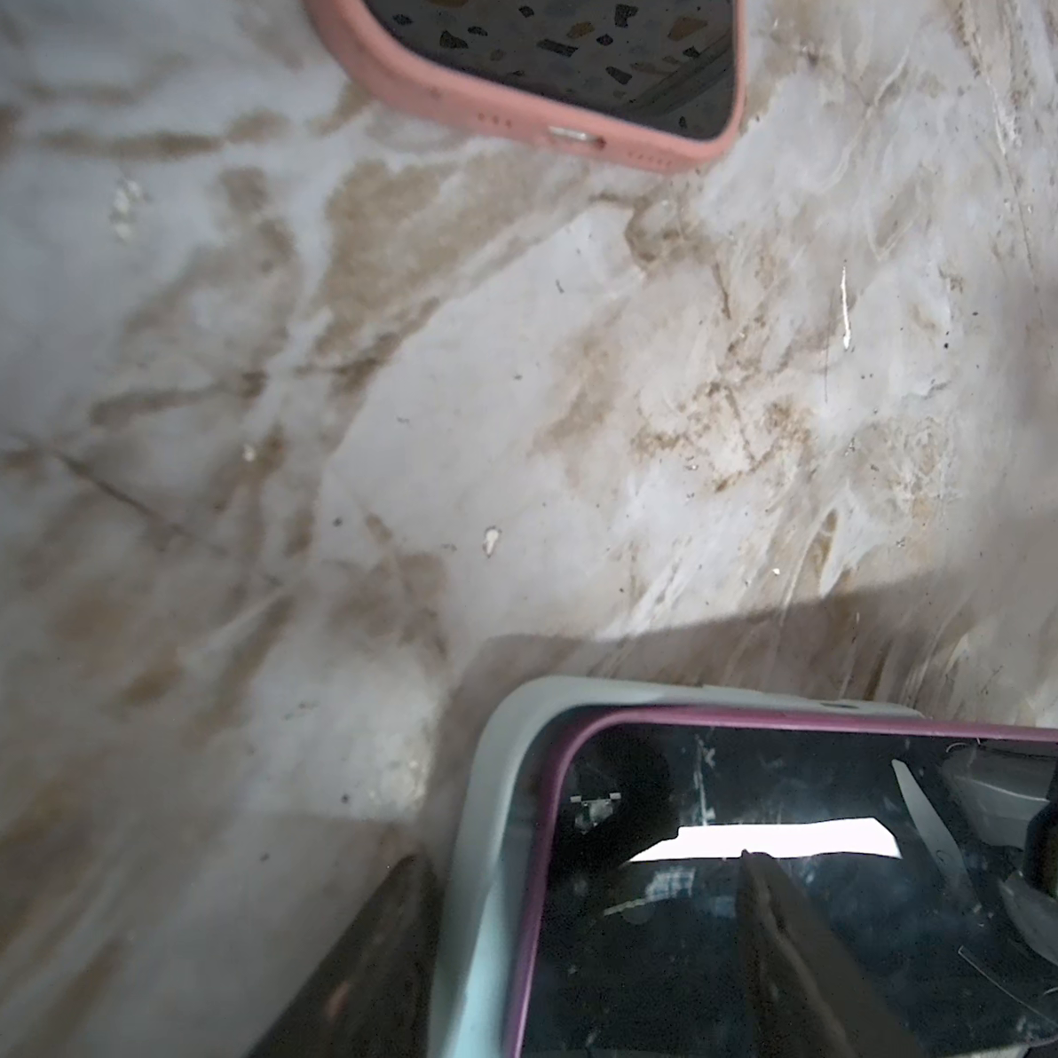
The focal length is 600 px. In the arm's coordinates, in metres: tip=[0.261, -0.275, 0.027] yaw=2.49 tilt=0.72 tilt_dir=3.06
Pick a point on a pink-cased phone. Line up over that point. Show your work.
Pink-cased phone: pixel (429, 90)
Going straight down, the gripper lands at: (576, 891)
Error right in the image: about -0.019 m
Error up in the image: about 0.109 m
Image right, in the arm's axes = (cos(yaw), sin(yaw)) = (cos(2.49), sin(2.49)) = (-0.795, 0.606)
Image up, in the arm's axes = (-sin(yaw), cos(yaw)) = (-0.606, -0.795)
Move = error right * image right + error up * image up = -0.019 * (-0.795, 0.606) + 0.109 * (-0.606, -0.795) = (-0.051, -0.098) m
New position = tip + move = (0.261, -0.275) + (-0.051, -0.098) = (0.210, -0.373) m
Length of the move = sqrt((-0.051)^2 + (-0.098)^2) = 0.110 m
Lined up before the move (within 0.02 m)? 0.110 >= 0.02, so no
